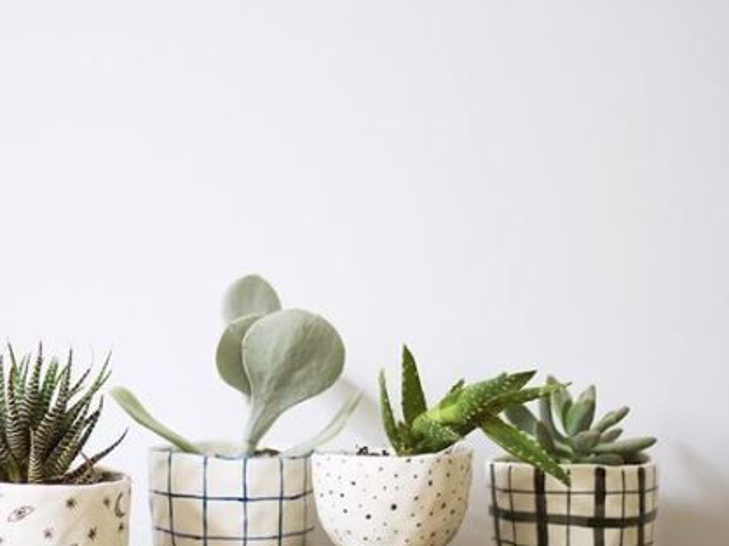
camera to the succulent plant @ (265, 365) distance pls
Give it in cm. Roughly is fine. Just the number.
=> 89
Tell me the distance between the ceramic planter pot @ (40, 545) and the pot with polka dot pattern @ (391, 522). Give it in cm. Roughly is fine. Just the number.
=> 15
Report the depth value at the ceramic planter pot @ (40, 545). Give it in cm. Roughly is fine. Just the number.
=> 84
Give me the range from the camera to the pot with blue grid pattern @ (231, 520). Give it in cm. Roughly is fine. Just the number.
=> 89
The pot with polka dot pattern @ (391, 522) is how far from the camera? Give it in cm. Roughly is fine. Just the number.
=> 85
What depth would a depth sensor at the camera report for the spot at (4, 58)? Give it in cm. Roughly is fine. Just the number.
=> 96
the camera and the spot at (536, 128) less than 49cm apart? Yes or no?
=> no
